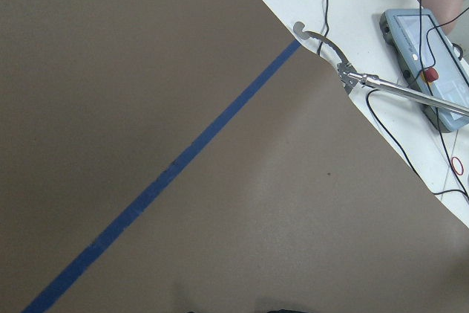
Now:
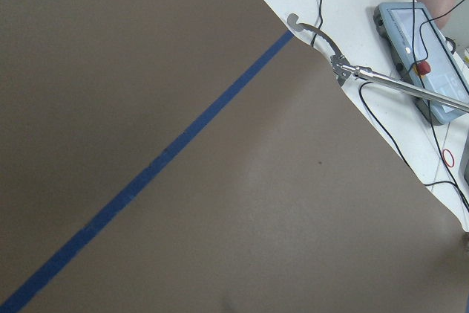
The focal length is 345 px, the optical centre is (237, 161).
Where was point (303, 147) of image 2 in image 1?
[311, 158]
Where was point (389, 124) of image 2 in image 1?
[397, 132]
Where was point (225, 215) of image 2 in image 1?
[233, 229]
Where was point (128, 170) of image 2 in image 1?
[134, 185]
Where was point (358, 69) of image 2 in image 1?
[365, 77]
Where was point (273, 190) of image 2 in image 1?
[282, 203]
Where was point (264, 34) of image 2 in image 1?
[271, 44]
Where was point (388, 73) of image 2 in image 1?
[395, 81]
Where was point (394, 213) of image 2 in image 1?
[405, 225]
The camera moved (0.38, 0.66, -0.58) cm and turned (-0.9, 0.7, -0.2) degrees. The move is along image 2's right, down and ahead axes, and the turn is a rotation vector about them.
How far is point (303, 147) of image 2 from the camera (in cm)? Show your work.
Same point in image 1: (311, 158)
Lens distortion: small
Corrected for the turn = (311, 158) rotated by (0.9, -0.7, 0.2) degrees = (307, 153)
Parallax in y = 153 − 147 = 6 px, too small to triangulate
Estimated depth ≈ 36.8 cm
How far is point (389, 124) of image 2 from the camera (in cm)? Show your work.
Same point in image 1: (397, 132)
Lens distortion: small
Corrected for the turn = (397, 132) rotated by (0.9, -0.7, 0.2) degrees = (392, 127)
Parallax in x = 392 − 389 = 3 px, too small to triangulate
Estimated depth ≈ 67.3 cm
